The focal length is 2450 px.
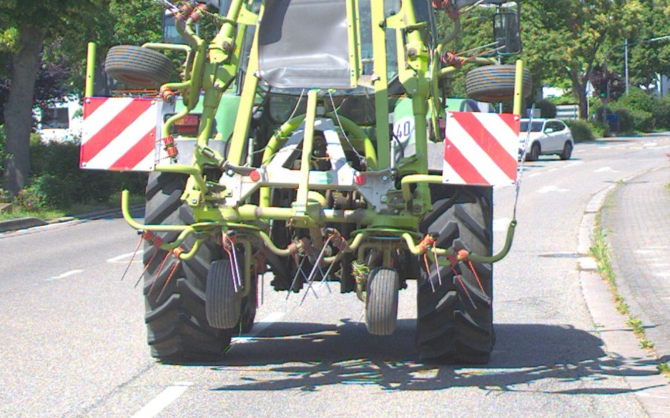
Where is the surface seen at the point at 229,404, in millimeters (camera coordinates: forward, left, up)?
(14269, 615, -1125)

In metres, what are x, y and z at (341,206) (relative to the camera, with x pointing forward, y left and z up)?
(16.01, -0.04, 0.02)

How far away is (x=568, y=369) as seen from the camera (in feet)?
54.2

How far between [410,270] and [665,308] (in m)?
7.71

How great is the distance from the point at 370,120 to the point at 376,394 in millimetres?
2270

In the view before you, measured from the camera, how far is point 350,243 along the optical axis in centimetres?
1614

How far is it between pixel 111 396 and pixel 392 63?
2.58 meters

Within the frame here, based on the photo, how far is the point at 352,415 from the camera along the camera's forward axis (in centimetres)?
1371

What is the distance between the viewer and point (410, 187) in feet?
48.1

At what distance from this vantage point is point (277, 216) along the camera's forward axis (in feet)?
47.5

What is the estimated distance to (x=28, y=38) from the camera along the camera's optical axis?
136ft

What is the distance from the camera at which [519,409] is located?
547 inches

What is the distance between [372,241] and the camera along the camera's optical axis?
1412cm

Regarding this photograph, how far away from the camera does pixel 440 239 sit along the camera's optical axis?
15716mm

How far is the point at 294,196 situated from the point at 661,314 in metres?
7.51

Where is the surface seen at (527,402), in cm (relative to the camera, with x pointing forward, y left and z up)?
(1432, -113, -113)
